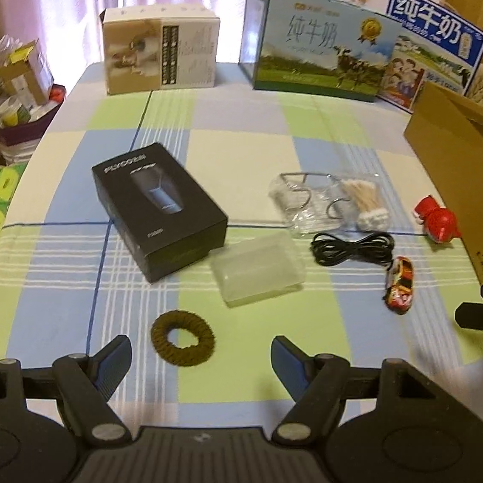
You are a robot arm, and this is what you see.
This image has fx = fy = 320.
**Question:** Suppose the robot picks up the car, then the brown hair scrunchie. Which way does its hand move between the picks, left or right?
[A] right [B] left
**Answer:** [B] left

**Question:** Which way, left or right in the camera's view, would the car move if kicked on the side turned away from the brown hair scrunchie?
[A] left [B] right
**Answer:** [A] left

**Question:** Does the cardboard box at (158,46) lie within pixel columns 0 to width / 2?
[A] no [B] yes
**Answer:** [B] yes

